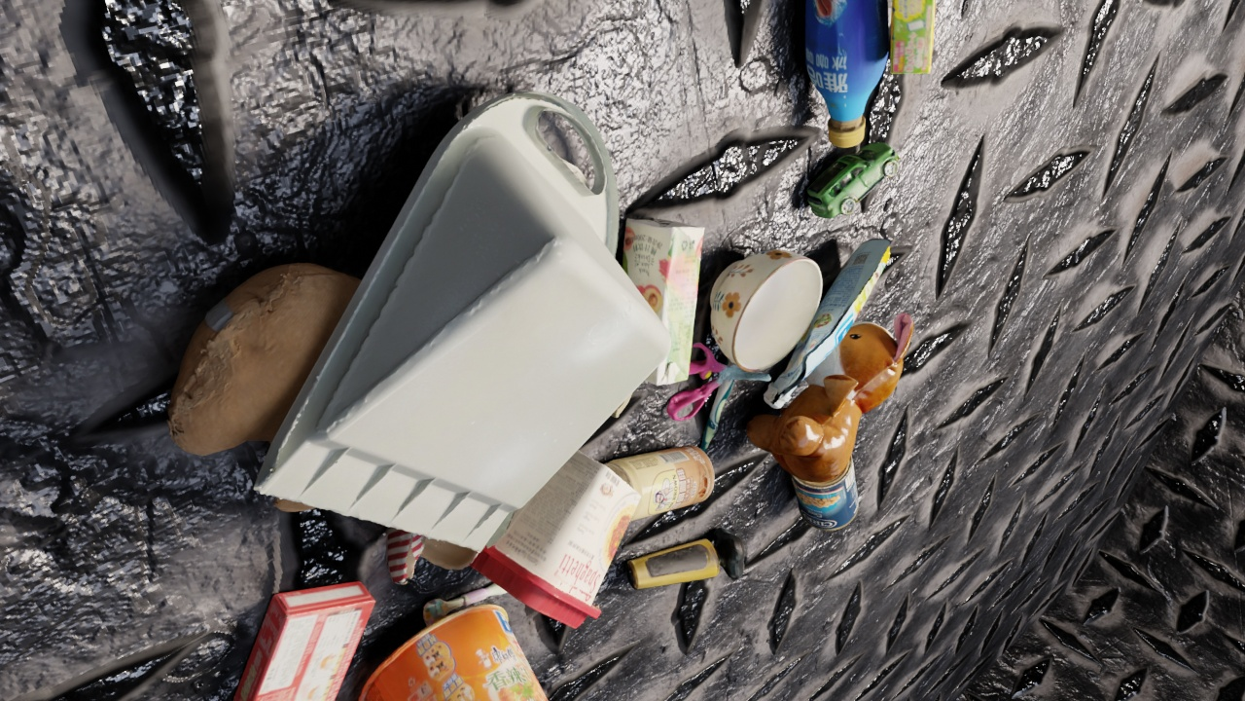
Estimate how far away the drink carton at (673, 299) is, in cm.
69.4
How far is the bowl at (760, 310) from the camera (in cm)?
80.2
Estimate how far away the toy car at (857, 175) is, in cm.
81.7
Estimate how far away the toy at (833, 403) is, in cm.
94.7
